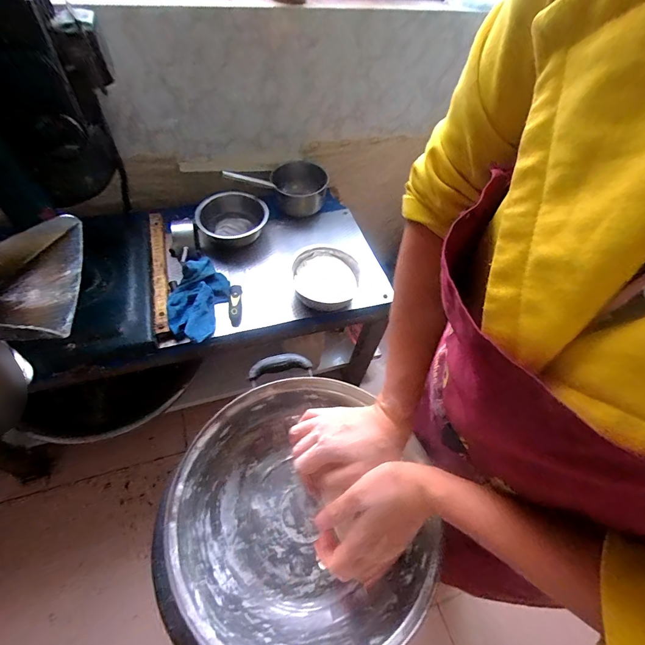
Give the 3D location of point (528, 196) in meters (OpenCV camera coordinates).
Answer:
(0.099, -0.061, 0.170)

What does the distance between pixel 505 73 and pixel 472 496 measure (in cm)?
29.5

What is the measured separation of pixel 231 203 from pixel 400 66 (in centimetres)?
63.0

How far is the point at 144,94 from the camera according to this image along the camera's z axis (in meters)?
0.785

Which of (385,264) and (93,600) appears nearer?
(93,600)

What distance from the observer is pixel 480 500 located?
27.8cm

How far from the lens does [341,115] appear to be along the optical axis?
3.437 feet

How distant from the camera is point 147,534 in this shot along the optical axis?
101.7 centimetres

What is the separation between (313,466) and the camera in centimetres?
35.1

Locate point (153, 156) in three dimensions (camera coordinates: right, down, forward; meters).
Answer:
(-0.433, -0.424, 0.903)

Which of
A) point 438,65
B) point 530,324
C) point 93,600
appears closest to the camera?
point 530,324

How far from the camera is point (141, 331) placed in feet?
2.451

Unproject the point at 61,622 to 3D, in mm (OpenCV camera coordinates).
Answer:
(-645, 743, 874)

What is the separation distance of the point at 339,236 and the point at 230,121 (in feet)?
1.394

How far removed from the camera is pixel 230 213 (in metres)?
0.979

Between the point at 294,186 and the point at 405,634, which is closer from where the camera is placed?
the point at 405,634

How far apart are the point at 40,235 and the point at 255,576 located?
45.8 centimetres

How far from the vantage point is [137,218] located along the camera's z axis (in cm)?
93.8

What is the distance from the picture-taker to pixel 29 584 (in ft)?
2.939

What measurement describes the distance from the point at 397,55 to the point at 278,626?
126.7 centimetres

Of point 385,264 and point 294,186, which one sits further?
point 385,264

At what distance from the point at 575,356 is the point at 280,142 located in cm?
105.9

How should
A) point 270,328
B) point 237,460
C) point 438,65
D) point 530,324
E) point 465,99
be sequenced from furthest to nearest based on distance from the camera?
point 438,65, point 270,328, point 237,460, point 465,99, point 530,324
